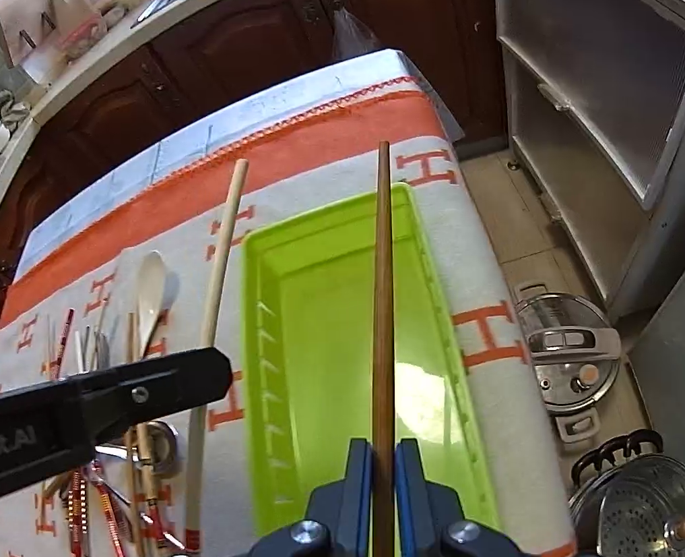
(1) Checking: how far is pixel <570, 218> from my camera right now in inches? Just the number.
Solution: 32.2
(2) Would you say pixel <520, 57> sits under 20in away from the camera? Answer yes or no.
Solution: No.
(3) What distance separates pixel <570, 218> from pixel <520, 57> in inches? Just the number.
Solution: 14.7
(4) Camera-to-pixel <336, 465> range in inches? Just the number.
Solution: 8.8
(5) How far does pixel <216, 81> lie from the point of view of this shot in inches? Just the number.
Solution: 33.6
(6) Is pixel <590, 415> more remote from the camera than pixel <145, 284>? Answer yes or no.
Solution: Yes.
(7) From this vantage point, how far off is pixel <183, 268> in inches? Just the number.
Solution: 14.1
(8) How far from pixel <590, 415> is pixel <183, 268> in inches? Just the number.
Solution: 28.8
